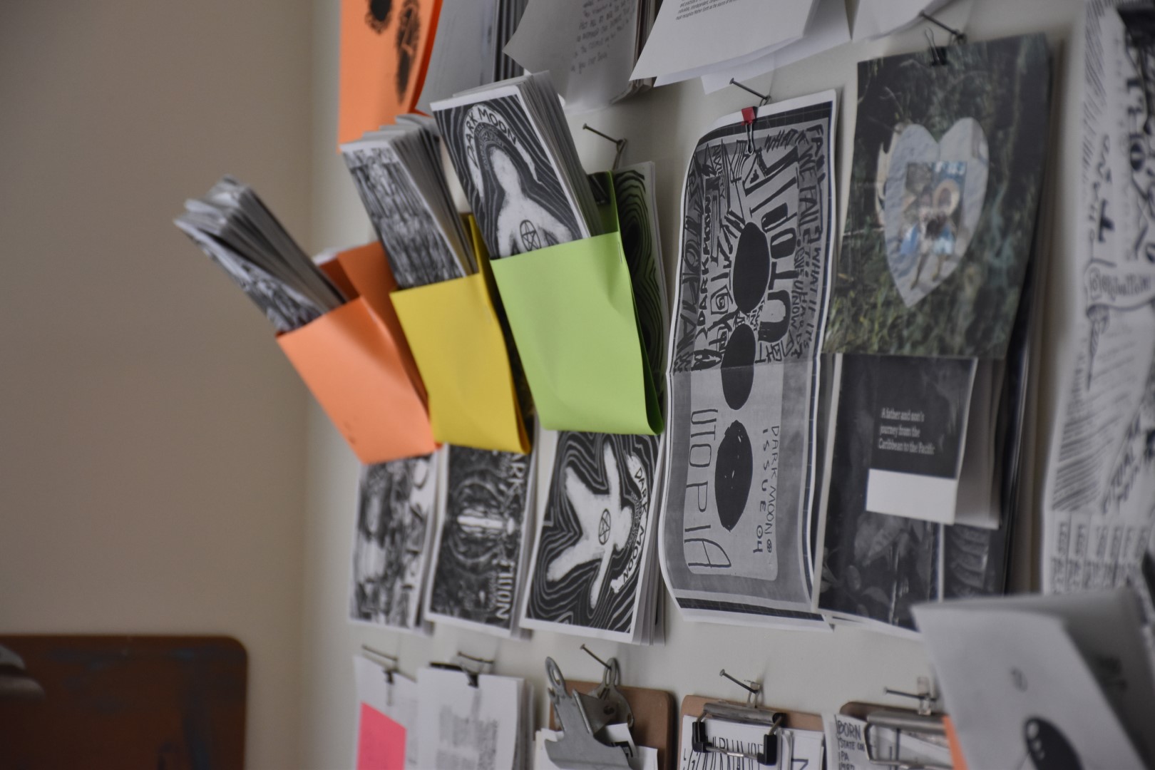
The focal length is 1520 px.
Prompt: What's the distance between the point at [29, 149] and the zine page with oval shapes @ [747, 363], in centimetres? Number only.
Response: 63.8

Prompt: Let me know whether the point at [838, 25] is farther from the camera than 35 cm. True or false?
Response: True

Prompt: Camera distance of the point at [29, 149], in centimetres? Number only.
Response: 118.5

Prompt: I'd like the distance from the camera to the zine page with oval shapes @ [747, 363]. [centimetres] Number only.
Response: 86.1

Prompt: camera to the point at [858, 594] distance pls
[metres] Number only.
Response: 0.788

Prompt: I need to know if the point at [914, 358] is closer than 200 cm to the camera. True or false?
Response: True

